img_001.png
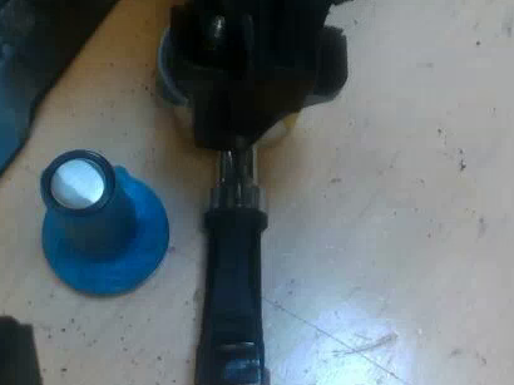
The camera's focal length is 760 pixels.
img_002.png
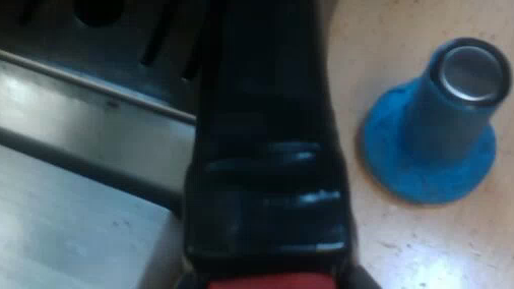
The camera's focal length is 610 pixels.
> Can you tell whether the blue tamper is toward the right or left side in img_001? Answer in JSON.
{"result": "left"}
